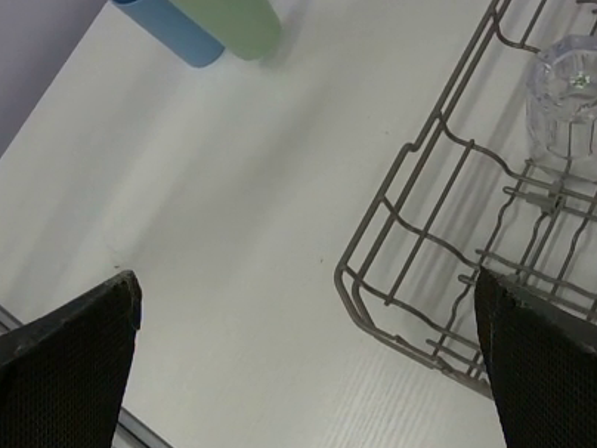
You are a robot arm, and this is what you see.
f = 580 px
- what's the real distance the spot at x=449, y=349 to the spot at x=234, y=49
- Best guess: 368 millimeters.
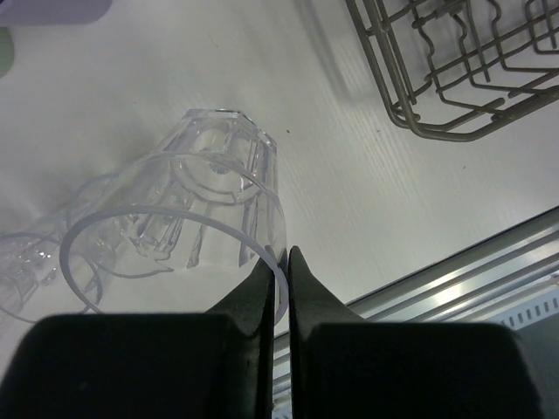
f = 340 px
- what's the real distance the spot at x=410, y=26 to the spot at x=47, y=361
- Best guess: 327 millimeters.
